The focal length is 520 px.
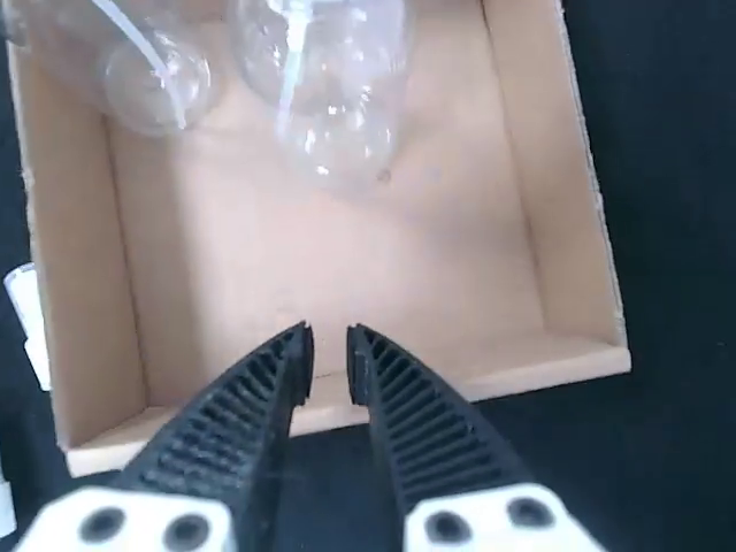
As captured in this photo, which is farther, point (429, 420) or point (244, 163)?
point (244, 163)

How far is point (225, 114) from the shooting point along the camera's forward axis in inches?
7.61

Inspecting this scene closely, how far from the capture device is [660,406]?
0.19 metres

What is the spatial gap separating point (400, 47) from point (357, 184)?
0.168 ft

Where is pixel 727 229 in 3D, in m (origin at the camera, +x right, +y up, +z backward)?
(0.135, 0.015, -0.193)

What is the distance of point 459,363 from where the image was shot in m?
0.16

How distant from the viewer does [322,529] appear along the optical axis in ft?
0.63

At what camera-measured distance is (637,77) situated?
0.645 feet

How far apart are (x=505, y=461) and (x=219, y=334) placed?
12.7 cm

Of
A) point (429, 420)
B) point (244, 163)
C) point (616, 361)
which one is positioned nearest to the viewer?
point (429, 420)

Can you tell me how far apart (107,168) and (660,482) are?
230 millimetres

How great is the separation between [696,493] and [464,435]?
15.2cm

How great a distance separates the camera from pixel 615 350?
140 mm

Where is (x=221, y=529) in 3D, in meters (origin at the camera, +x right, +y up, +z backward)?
(-0.019, -0.036, -0.073)

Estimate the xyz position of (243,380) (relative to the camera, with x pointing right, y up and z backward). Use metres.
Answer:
(-0.024, -0.022, -0.107)

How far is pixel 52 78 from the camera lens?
0.17 meters

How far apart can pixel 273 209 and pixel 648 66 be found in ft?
0.49

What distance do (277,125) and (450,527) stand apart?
0.15 meters

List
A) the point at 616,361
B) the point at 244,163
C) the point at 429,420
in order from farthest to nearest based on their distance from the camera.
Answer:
the point at 244,163
the point at 616,361
the point at 429,420

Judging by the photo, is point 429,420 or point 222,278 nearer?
point 429,420

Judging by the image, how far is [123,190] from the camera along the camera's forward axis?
0.19m

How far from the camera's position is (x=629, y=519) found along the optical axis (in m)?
0.19
